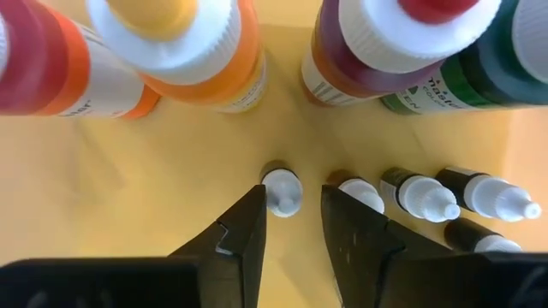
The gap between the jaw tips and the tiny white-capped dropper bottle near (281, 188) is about 15 mm.
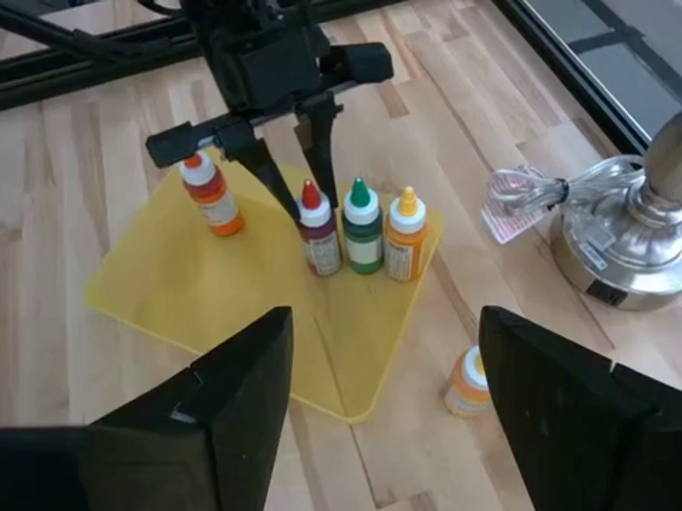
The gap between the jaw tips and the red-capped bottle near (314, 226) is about 261 mm.
